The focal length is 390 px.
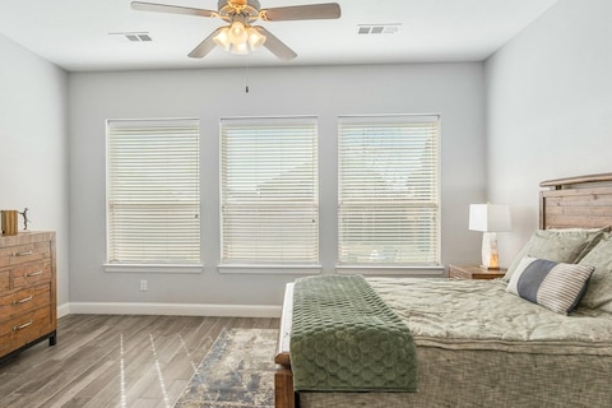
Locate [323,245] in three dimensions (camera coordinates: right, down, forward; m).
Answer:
(0.18, 0.47, 4.45)

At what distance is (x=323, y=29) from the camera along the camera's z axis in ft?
11.5

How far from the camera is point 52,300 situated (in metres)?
3.40

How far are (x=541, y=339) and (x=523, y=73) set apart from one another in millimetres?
2817

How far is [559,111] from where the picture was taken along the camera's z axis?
128 inches

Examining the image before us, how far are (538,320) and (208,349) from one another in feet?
8.21

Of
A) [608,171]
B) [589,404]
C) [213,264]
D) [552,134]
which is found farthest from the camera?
[213,264]

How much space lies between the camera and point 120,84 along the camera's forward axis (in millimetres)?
4432

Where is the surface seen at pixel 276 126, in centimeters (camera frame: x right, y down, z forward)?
(-35, -88, 444)

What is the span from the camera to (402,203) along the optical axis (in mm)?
4469

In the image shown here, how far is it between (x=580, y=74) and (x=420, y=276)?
2351 mm

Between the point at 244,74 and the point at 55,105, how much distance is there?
2.15 m

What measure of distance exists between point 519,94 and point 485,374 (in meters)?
2.99

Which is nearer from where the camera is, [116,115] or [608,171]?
[608,171]

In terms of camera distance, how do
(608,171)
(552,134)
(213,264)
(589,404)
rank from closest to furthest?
1. (589,404)
2. (608,171)
3. (552,134)
4. (213,264)

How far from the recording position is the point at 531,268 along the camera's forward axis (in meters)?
2.53

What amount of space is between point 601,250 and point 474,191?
2.17m

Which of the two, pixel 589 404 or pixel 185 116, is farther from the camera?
pixel 185 116

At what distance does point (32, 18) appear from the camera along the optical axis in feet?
10.4

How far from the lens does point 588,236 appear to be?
2.55 m

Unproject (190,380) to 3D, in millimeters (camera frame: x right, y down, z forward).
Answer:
(-831, 1265, 2745)

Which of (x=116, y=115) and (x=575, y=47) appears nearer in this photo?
(x=575, y=47)

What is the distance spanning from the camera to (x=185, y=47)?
3831 mm
